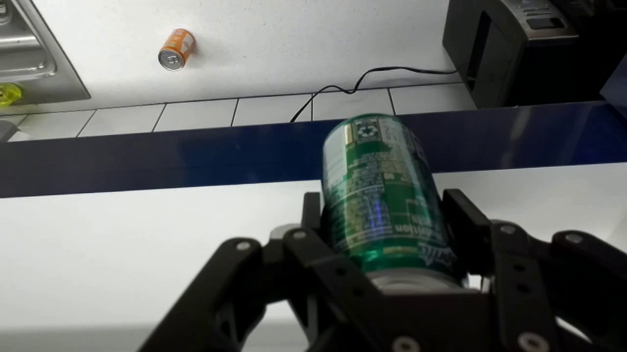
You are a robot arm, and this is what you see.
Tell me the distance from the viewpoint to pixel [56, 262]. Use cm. 34.1 centimetres
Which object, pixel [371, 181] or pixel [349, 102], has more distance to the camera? Pixel [349, 102]
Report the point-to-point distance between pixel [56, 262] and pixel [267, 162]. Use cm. 23.7 centimetres
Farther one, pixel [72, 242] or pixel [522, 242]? Pixel [72, 242]
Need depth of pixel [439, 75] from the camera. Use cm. 89.9 centimetres
